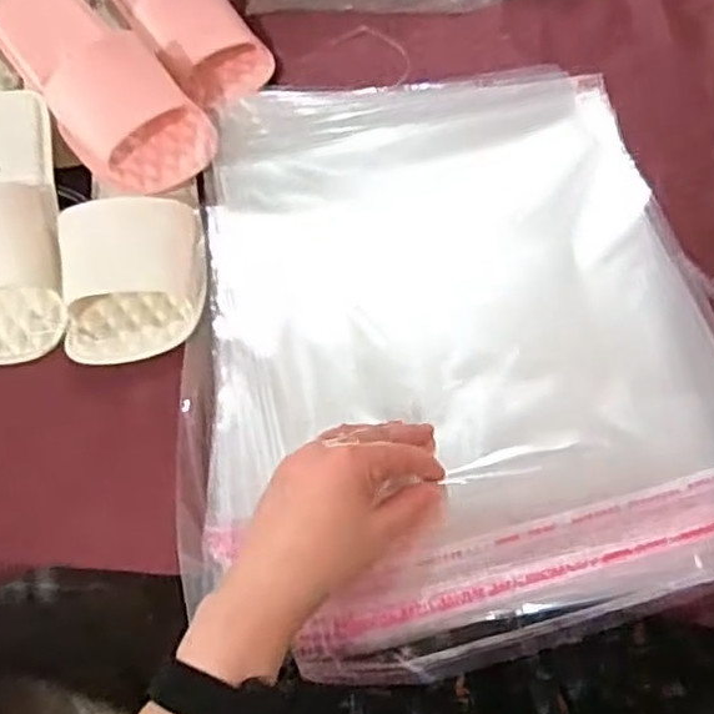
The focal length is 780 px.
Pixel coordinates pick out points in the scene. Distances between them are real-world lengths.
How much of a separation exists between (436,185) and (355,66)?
0.591ft

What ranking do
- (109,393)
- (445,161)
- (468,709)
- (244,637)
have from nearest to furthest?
(244,637) → (468,709) → (109,393) → (445,161)

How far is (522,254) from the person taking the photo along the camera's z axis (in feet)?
1.924

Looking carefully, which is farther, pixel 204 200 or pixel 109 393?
pixel 204 200

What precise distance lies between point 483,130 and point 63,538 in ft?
1.469

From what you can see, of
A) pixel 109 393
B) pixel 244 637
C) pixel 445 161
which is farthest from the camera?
pixel 445 161

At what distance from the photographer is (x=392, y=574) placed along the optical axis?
1.513 feet

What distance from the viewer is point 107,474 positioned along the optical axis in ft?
1.817

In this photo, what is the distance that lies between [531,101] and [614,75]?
0.101 metres

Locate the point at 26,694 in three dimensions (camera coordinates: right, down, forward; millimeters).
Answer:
(-340, 353, 830)

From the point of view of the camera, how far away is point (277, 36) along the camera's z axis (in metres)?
0.772

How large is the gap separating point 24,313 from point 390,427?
0.304 meters

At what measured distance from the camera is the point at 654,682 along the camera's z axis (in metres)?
0.492

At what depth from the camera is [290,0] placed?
792 millimetres

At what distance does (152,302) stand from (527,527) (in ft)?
1.050

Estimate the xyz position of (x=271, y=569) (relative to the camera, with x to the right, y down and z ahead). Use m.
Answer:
(-0.041, 0.107, 0.389)

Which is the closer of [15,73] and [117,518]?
[117,518]

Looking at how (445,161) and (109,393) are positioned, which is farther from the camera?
(445,161)

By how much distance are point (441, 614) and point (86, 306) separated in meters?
0.348

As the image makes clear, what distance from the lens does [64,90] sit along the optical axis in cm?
65.8

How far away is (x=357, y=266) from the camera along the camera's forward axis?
1.956ft

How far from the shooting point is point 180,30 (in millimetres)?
730

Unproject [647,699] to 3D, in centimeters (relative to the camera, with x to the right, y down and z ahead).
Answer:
(19.3, 22.7, 49.1)
